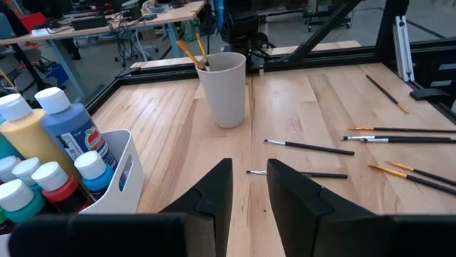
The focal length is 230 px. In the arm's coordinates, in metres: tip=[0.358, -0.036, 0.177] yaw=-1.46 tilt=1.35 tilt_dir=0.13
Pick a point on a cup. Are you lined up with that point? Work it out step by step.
Cup: pixel (222, 81)
Going straight down, the gripper lands: below the image
Offset right in the image ≈ -0.028 m
Offset up in the image ≈ 0.265 m
Image right, in the arm's axes = (cos(yaw), sin(yaw)) = (cos(-1.46), sin(-1.46)) = (0.111, -0.994)
Image up, in the arm's axes = (-sin(yaw), cos(yaw)) = (0.994, 0.111)
Move = offset right × image right + offset up × image up = -0.028 × (0.111, -0.994) + 0.265 × (0.994, 0.111) = (0.260, 0.057) m
Target = tip + move = (0.358, -0.036) + (0.260, 0.057) = (0.618, 0.021) m
Distance to move = √(0.260² + 0.057²) = 0.266 m
Lined up (within 0.02 m)? 0.266 ≥ 0.02, so no
